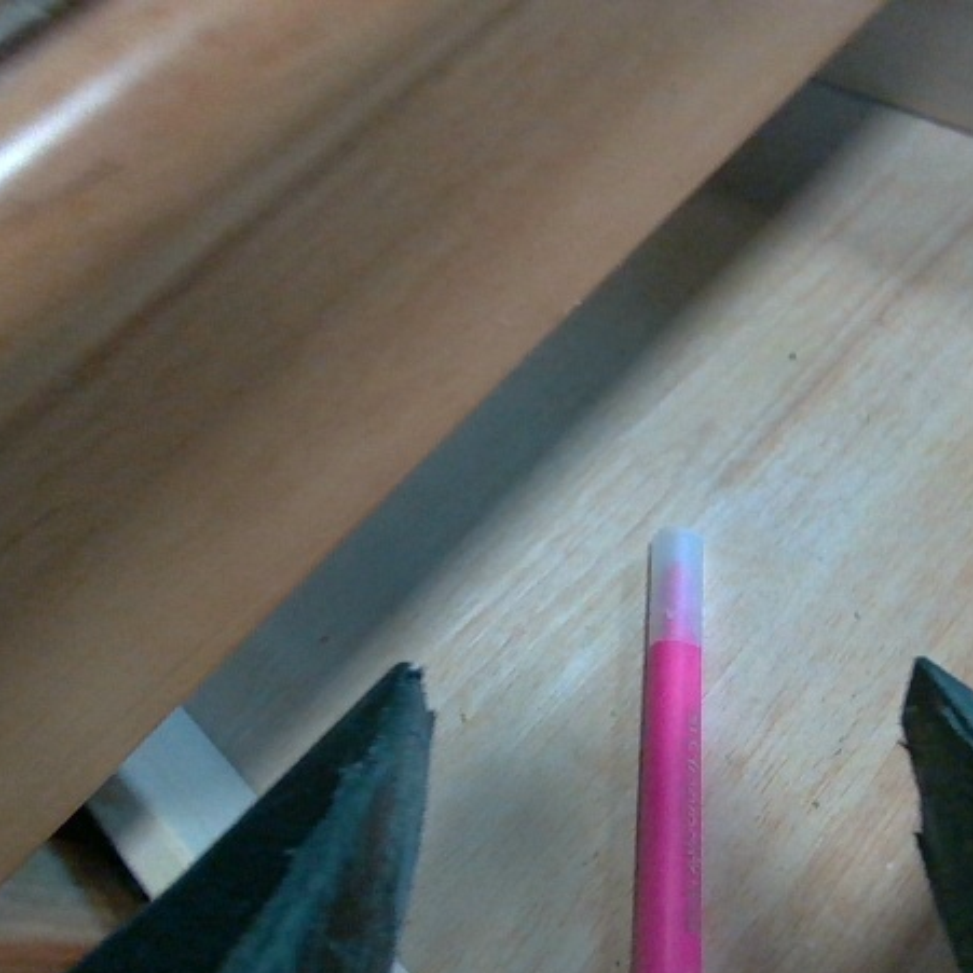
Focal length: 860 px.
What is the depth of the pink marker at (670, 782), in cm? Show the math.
Real size ≈ 1.6 cm
Edges: (641, 782), (700, 782)
Size in pixels = 700 - 641 = 59 px
Distance = focal length · real size / size in pixels = 860 · 1.6 / 59 = 23.3 cm
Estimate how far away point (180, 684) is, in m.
0.143
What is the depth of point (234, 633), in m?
0.147
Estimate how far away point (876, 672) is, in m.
0.242
